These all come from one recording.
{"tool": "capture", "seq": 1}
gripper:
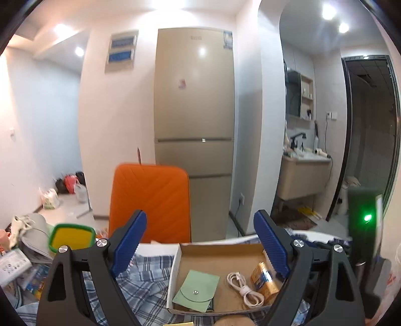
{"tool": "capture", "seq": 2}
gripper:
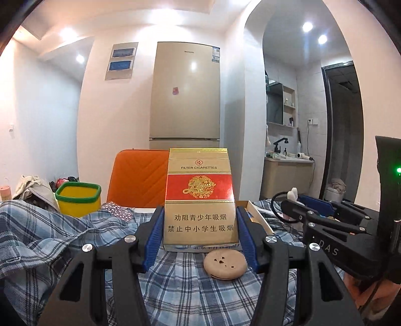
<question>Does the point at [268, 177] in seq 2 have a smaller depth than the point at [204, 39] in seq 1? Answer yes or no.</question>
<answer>no</answer>
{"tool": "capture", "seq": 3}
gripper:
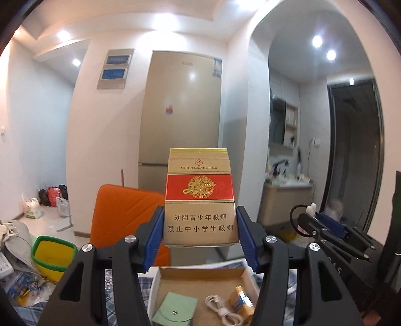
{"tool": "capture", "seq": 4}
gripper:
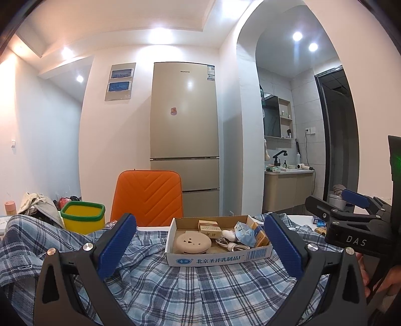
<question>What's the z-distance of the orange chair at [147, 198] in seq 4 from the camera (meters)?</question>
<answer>0.679 meters</answer>
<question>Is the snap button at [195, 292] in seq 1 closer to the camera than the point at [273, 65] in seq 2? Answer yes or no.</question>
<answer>yes</answer>
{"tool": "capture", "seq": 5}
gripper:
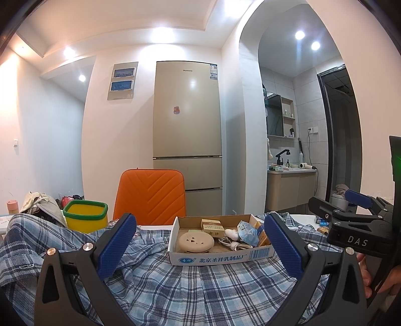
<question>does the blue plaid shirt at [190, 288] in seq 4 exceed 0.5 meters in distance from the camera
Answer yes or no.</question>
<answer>no</answer>
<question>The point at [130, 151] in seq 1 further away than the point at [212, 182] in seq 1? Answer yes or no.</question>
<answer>yes</answer>
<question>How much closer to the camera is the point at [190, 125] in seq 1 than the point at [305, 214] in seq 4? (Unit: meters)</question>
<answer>0.872 meters</answer>
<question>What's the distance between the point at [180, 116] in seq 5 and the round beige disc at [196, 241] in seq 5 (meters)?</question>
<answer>0.963 meters</answer>
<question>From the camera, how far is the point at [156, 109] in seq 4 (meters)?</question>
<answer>1.054 meters</answer>
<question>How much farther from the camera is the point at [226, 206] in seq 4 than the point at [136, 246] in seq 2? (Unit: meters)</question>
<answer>1.638 meters</answer>
